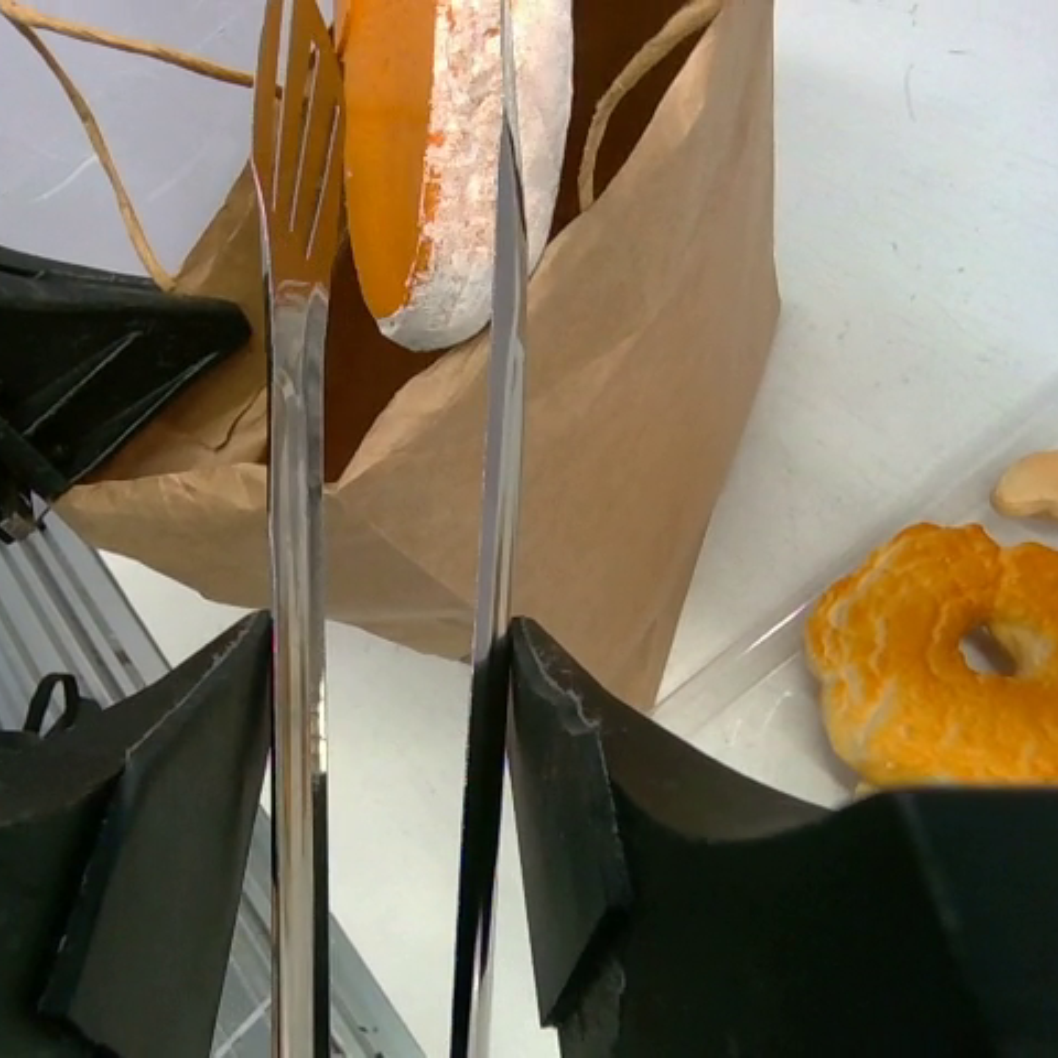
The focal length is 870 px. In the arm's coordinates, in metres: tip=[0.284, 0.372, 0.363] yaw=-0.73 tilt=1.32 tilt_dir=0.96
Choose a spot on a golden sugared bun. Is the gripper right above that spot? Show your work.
Golden sugared bun: at (422, 76)
Going straight down, the gripper lands at: (708, 817)
Gap right in the image ≈ 0.017 m, ignoring height (the point only appears left of the landing spot because of the viewpoint)
Gap up in the image ≈ 0.102 m
Image right, in the arm's axes = (cos(yaw), sin(yaw)) = (cos(-0.73), sin(-0.73)) = (0.745, -0.667)
Image up, in the arm's axes = (-sin(yaw), cos(yaw)) = (0.667, 0.745)
Move = gap right * image right + gap up * image up = 0.017 * (0.745, -0.667) + 0.102 * (0.667, 0.745) = (0.081, 0.065) m
Goal = tip + move = (0.284, 0.372) + (0.081, 0.065) = (0.365, 0.437) m
Distance to move = sqrt(0.081^2 + 0.065^2) = 0.104 m
Lined up (within 0.02 m)? 0.104 >= 0.02, so no
